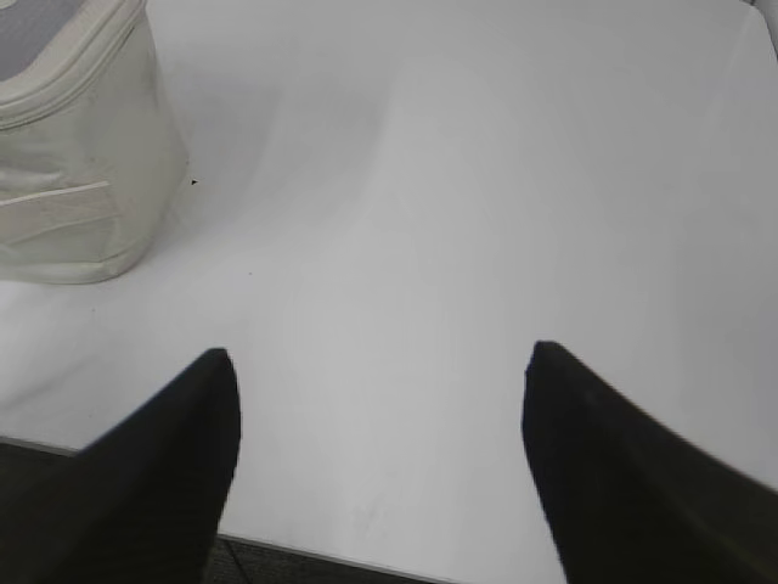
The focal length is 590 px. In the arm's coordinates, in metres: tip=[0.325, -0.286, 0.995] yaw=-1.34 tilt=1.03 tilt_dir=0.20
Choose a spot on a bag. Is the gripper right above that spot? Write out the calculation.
Bag: pixel (73, 172)
Going straight down, the gripper lands at: (361, 566)
Offset right in the picture ≈ -0.147 m
Offset up in the picture ≈ 0.165 m
Picture right, in the arm's axes = (cos(yaw), sin(yaw)) = (cos(-1.34), sin(-1.34)) = (0.229, -0.973)
Picture up, in the arm's axes = (-sin(yaw), cos(yaw)) = (0.973, 0.229)
Move = offset right × picture right + offset up × picture up = -0.147 × (0.229, -0.973) + 0.165 × (0.973, 0.229) = (0.127, 0.181) m
New position = tip + move = (0.325, -0.286) + (0.127, 0.181) = (0.452, -0.105) m
Distance to move = √(0.127² + 0.181²) = 0.221 m
Lined up (within 0.02 m)? 0.221 ≥ 0.02, so no
